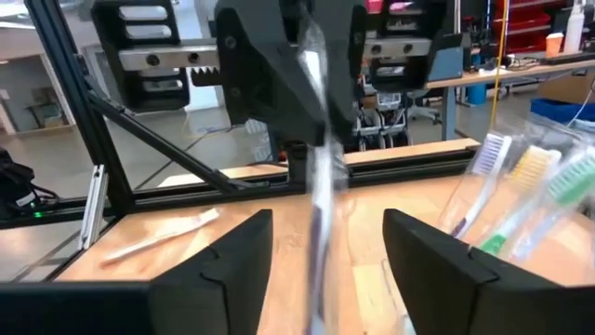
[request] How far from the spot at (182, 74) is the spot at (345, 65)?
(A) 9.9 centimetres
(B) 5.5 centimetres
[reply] (A)
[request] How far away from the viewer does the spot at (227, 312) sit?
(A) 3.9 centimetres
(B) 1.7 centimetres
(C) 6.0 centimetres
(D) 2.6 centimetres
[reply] (C)
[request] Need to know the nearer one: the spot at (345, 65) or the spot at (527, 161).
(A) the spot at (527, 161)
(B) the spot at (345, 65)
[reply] (B)
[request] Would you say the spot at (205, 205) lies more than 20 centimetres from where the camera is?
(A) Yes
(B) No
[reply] (A)
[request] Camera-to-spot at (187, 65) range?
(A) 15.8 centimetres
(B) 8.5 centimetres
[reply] (A)
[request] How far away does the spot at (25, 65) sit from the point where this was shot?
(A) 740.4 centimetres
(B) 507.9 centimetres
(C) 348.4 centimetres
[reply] (C)
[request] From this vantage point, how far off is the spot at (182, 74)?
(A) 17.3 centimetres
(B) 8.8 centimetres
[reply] (A)
